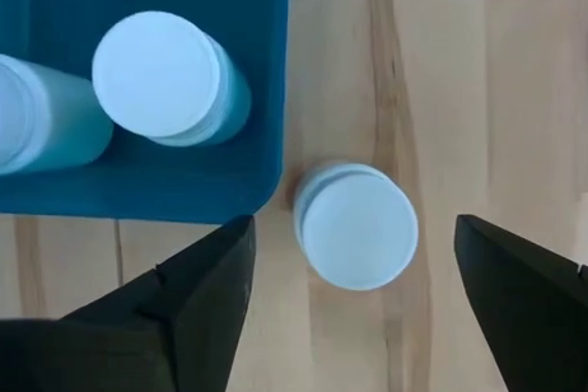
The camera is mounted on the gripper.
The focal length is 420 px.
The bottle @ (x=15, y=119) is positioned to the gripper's left.
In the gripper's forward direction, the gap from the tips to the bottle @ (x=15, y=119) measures 1 inch.
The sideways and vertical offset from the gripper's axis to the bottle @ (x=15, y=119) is 10.3 cm left and 2.6 cm up.
